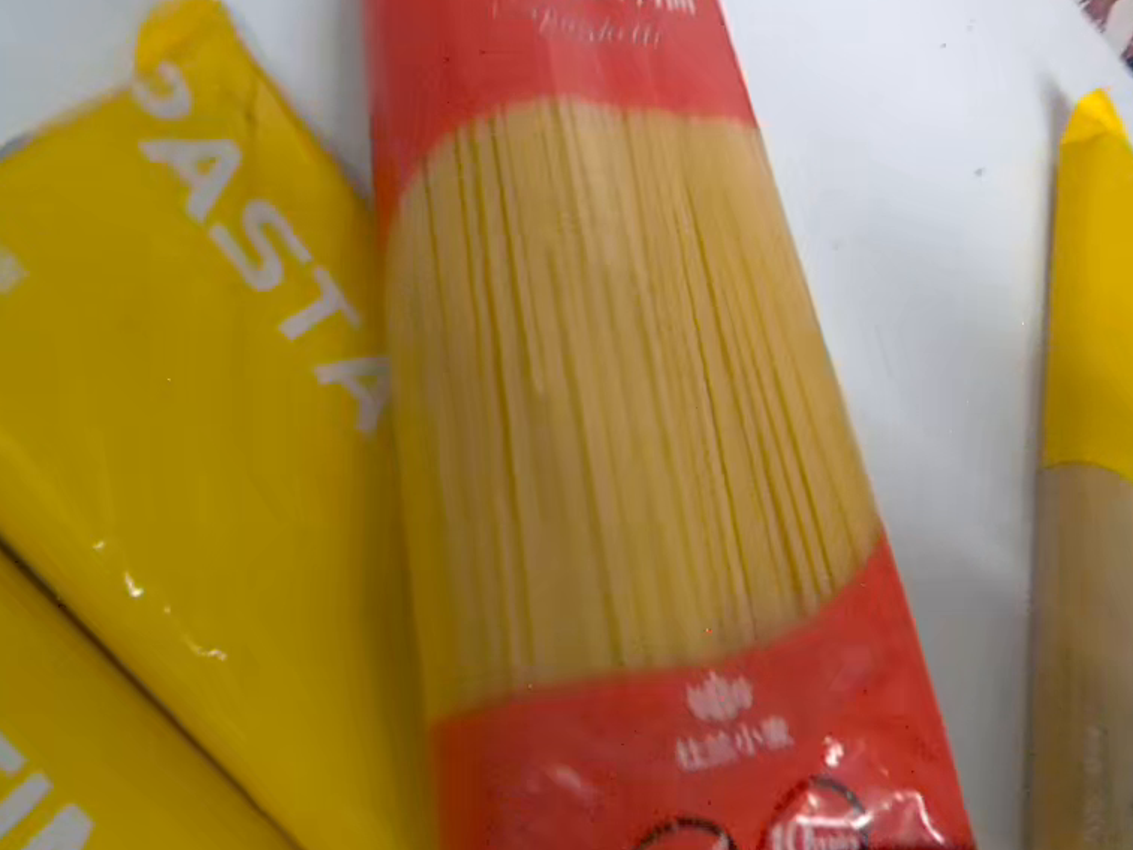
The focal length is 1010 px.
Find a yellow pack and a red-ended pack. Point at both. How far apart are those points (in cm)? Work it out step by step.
Yellow pack: at (111, 323), depth ≈ 16.6 cm
Red-ended pack: at (680, 698), depth ≈ 16.5 cm
Gap across the image ≈ 10.9 cm
Depth gap = 16.6 - 16.5 = 0.1 cm
Total distance = sqrt(gap across the image^2 + depth gap^2) = sqrt(10.9^2 + 0.1^2) = 10.9 cm
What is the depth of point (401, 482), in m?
0.186
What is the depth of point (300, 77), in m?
0.223
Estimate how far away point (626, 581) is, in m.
0.170
